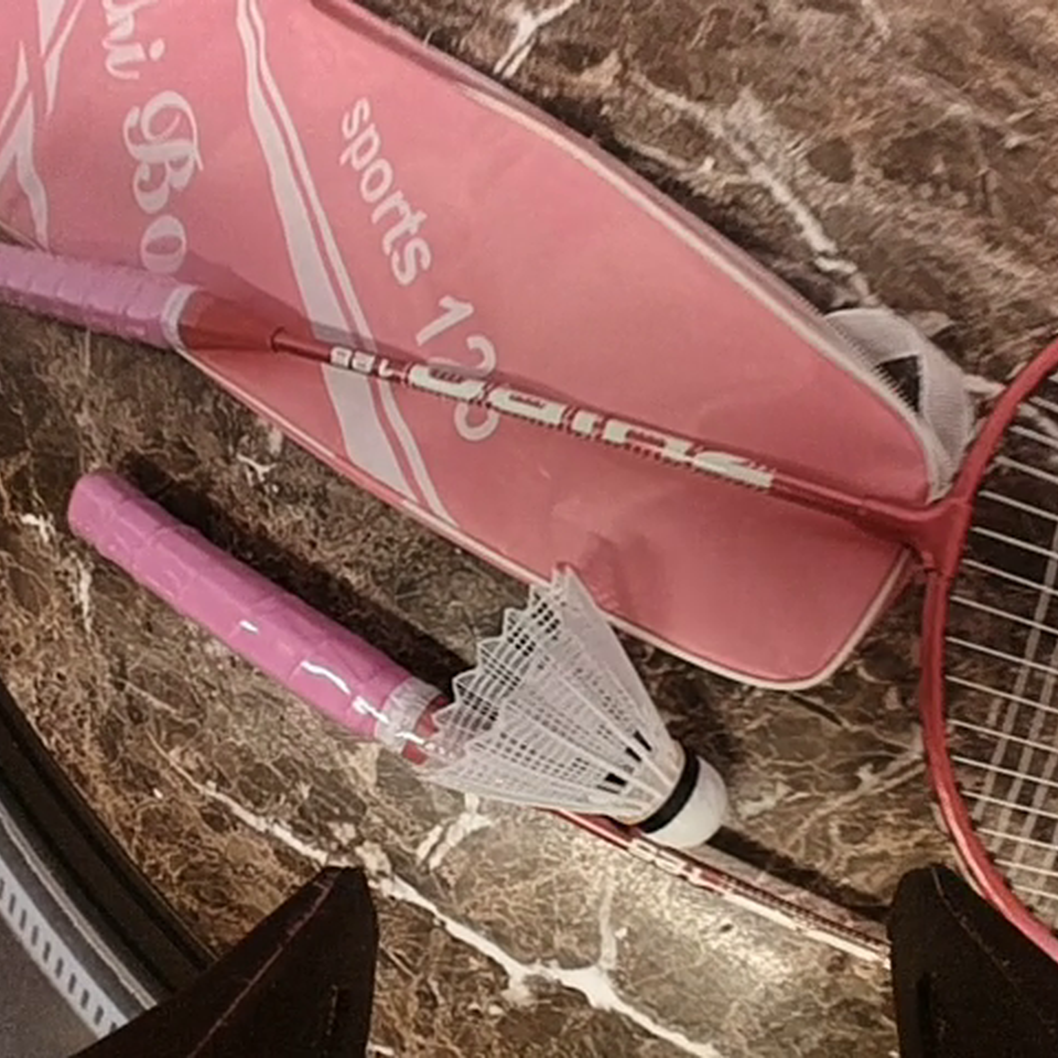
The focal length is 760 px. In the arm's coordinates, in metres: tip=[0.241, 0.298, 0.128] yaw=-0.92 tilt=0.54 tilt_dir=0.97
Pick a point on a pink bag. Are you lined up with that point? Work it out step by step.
Pink bag: pixel (281, 153)
Spot straight below the gripper: (704, 748)
Gap right in the picture: about -0.149 m
Gap up in the picture: about 0.199 m
Picture right, in the arm's axes = (cos(yaw), sin(yaw)) = (cos(-0.92), sin(-0.92)) = (0.606, -0.796)
Picture up, in the arm's axes = (-sin(yaw), cos(yaw)) = (0.796, 0.606)
Move = gap right * picture right + gap up * picture up = -0.149 * (0.606, -0.796) + 0.199 * (0.796, 0.606) = (0.068, 0.239) m
New position = tip + move = (0.241, 0.298) + (0.068, 0.239) = (0.309, 0.537) m
Distance to move = sqrt(0.068^2 + 0.239^2) = 0.248 m
Lined up (within 0.02 m)? 0.248 >= 0.02, so no
